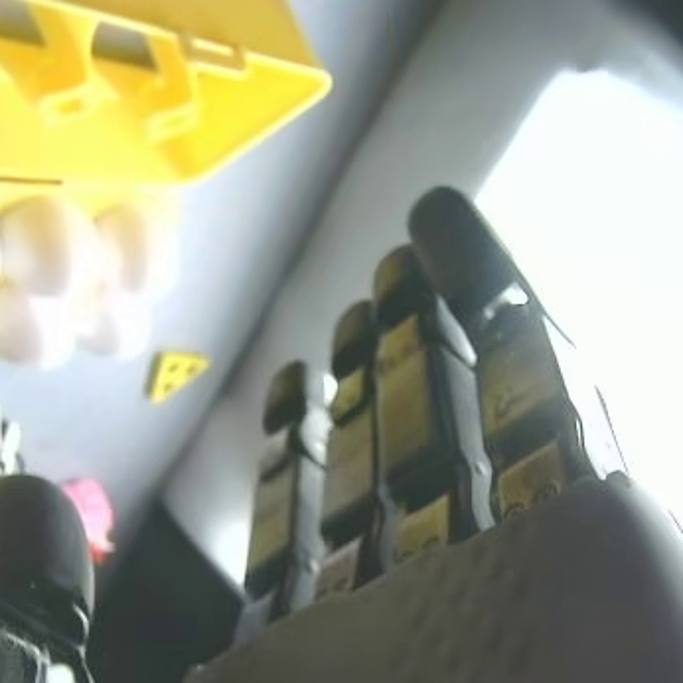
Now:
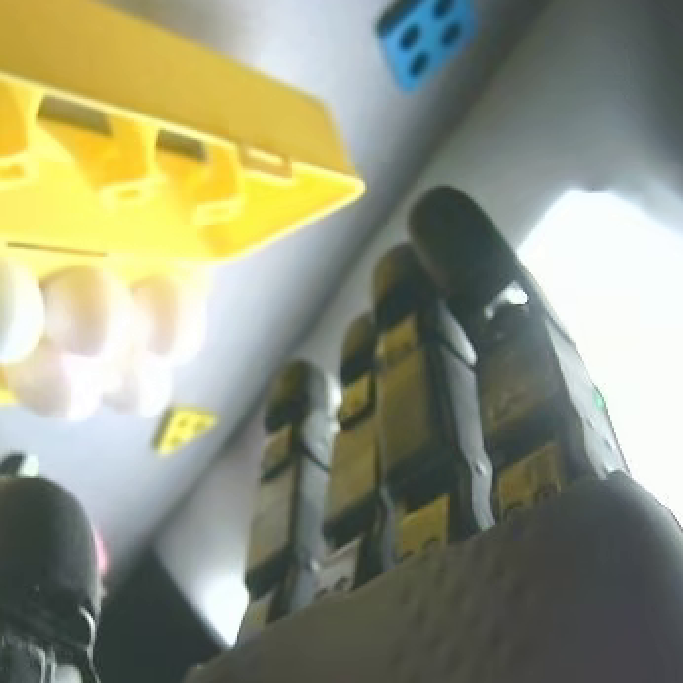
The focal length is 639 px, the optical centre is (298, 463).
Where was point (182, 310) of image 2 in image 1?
[151, 239]
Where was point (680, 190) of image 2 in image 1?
[679, 66]
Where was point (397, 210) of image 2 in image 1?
[379, 119]
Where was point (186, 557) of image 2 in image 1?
[194, 507]
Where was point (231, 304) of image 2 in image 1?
[209, 234]
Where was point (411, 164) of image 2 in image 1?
[387, 62]
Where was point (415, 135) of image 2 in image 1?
[389, 28]
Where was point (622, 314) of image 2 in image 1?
[624, 206]
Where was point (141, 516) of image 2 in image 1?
[143, 467]
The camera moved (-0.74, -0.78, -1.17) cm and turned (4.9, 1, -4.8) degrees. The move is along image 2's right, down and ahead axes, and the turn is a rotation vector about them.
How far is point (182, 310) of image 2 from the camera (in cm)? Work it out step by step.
Same point in image 1: (151, 239)
Lens distortion: small
Corrected for the turn = (151, 239) rotated by (-4.9, -1, 4.8) degrees = (160, 286)
Parallax in y = 286 - 310 = -24 px
Pixels from centre = 286 - 463 = -177 px
Depth = (focal length · move down - pixels from centre · move ahead) / parallax = (639 · (-0.78) - (-177) · (-1.17)) / (-24) = (-498.42 - 207.09) / (-24) = -705.51 / (-24) = 29.4 cm
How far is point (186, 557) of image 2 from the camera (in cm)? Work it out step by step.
Same point in image 1: (194, 507)
Lens distortion: small
Corrected for the turn = (194, 507) rotated by (-4.9, -1, 4.8) degrees = (176, 553)
Parallax in x = 176 - 186 = -10 px
Pixels from centre = 176 - 298 = -122 px
Depth = (focal length · move right - pixels from centre · move ahead) / parallax = (639 · (-0.74) - (-122) · (-1.17)) / (-10) = (-472.86 - 142.74) / (-10) = -615.6 / (-10) = 61.6 cm
